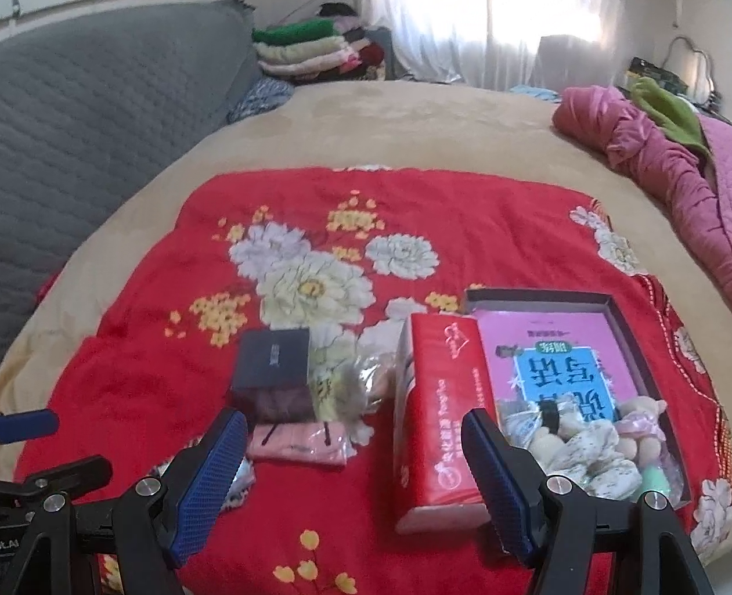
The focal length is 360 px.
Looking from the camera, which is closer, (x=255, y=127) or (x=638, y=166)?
(x=638, y=166)

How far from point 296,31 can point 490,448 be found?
2.071 m

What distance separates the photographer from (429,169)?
0.764 m

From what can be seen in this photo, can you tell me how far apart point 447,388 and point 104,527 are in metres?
0.249

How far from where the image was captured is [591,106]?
846mm

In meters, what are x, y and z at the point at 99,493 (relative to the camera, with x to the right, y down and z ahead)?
(-0.274, 0.197, 0.250)

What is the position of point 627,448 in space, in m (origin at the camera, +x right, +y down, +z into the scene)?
(0.242, 0.133, 0.242)

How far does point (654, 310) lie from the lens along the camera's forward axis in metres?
0.412

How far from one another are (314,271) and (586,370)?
39.0 cm

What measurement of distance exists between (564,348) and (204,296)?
19.38 inches

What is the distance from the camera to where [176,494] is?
69mm

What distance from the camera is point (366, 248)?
1.805ft

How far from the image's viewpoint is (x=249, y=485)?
0.910 feet

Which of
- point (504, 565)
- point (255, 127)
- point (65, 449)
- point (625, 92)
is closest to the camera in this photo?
point (504, 565)

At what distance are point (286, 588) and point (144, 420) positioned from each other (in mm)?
242

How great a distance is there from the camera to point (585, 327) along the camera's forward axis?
0.413 metres

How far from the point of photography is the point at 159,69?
0.840m

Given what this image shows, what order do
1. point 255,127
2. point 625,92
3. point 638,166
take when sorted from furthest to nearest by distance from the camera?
point 625,92
point 255,127
point 638,166

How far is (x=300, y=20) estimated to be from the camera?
197.3cm

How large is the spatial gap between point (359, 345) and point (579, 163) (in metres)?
0.890

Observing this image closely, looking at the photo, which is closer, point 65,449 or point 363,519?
point 363,519

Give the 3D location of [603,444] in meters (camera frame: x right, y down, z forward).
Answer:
(0.208, 0.124, 0.242)
